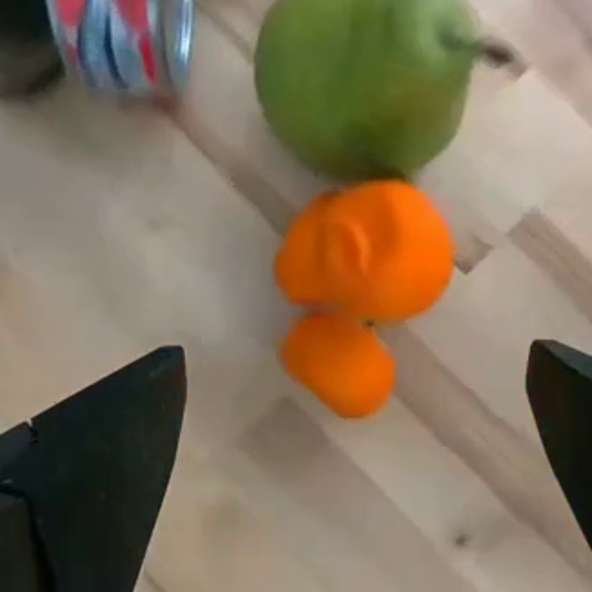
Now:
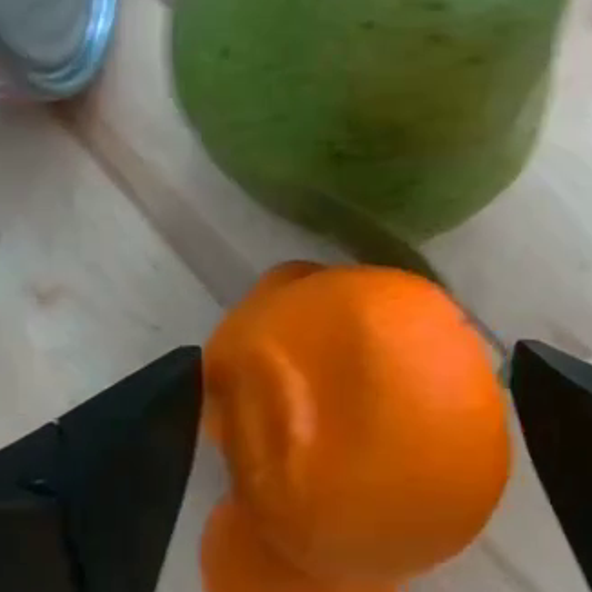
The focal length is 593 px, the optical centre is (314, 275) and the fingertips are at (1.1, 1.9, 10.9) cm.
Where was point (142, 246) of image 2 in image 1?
[220, 195]
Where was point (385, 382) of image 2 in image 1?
[403, 224]
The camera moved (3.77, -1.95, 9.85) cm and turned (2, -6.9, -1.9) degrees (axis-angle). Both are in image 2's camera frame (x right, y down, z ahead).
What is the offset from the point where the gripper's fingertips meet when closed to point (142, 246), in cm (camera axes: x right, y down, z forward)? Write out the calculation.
Match in image 1: (220, 195)
Lens distortion: small
Corrected for the turn = (220, 195) rotated by (-2, 6.9, 1.9) degrees = (295, 215)
Shift in x = 295 − 142 = 153 px
Pixels from centre = 295 − 314 = -19 px
Depth = (focal length × move right − pixels from centre × move ahead) ÷ shift = (593 × 3.77 − (-19) × 9.85) ÷ 153 = (2235.61 − (-187.15)) ÷ 153 = 2422.76 ÷ 153 = 15.8 cm
Right of the camera = (x − centre x) × depth ÷ focal length = (142 − 314) × 15.8 ÷ 593 = -4.6 cm
Down from the camera = (y − centre y) × depth ÷ focal length = (246 − 275) × 15.8 ÷ 593 = -0.8 cm
From the fingertips = (right, down, depth) − fingertips = (-4.6, -0.8, 15.8) − (1.1, 1.9, 10.9) = (-5.7, -2.7, 4.9) cm
Would closing now pinch that exact spot? no
